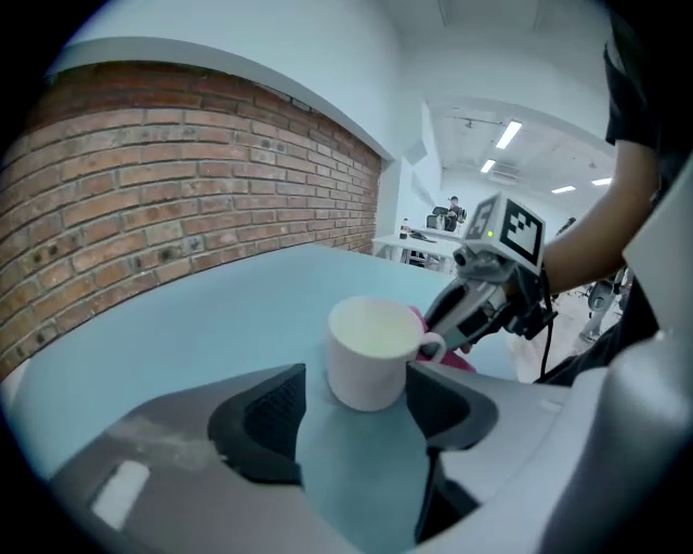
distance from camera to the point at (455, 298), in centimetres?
Roughly 18.3 centimetres
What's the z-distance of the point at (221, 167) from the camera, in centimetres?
Roughly 37.4 centimetres
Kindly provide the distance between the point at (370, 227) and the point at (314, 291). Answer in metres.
Roughly 1.155 metres
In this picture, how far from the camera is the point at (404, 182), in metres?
Roughly 1.273 metres
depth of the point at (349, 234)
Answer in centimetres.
Roughly 111.8 centimetres
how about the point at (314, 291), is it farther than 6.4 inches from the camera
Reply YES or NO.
YES
